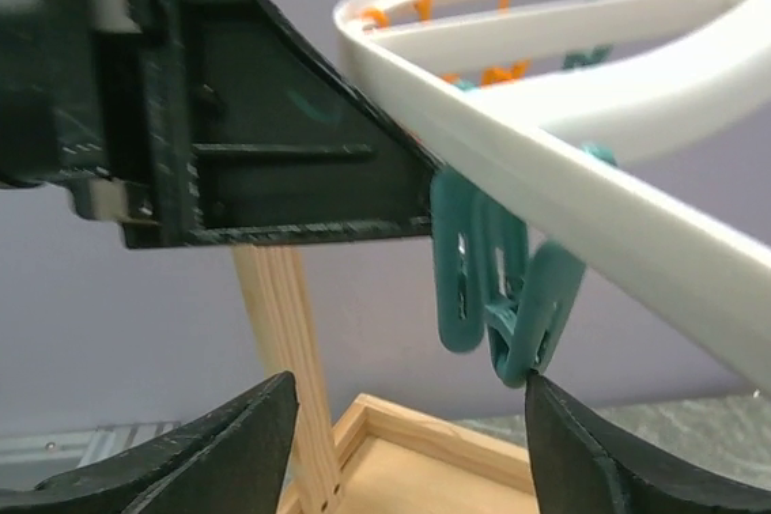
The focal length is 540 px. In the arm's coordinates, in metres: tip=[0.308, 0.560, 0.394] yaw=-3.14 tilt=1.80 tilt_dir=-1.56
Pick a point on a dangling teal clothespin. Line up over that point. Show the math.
Dangling teal clothespin: at (505, 290)
Where the gripper would land: below the picture
Gap right in the picture ~ 0.026 m
Gap up in the picture ~ 0.013 m
Picture right, in the arm's axes = (cos(yaw), sin(yaw)) = (cos(-3.14), sin(-3.14)) = (-1.000, -0.002)
Picture up, in the arm's axes = (-sin(yaw), cos(yaw)) = (0.002, -1.000)
Move = gap right * picture right + gap up * picture up = 0.026 * (-1.000, -0.002) + 0.013 * (0.002, -1.000) = (-0.026, -0.013) m
New position = tip + move = (0.308, 0.560) + (-0.026, -0.013) = (0.282, 0.547) m
Distance to move = sqrt((-0.026)**2 + (-0.013)**2) = 0.029 m
Already lined up (within 0.02 m)? 0.029 >= 0.02, so no
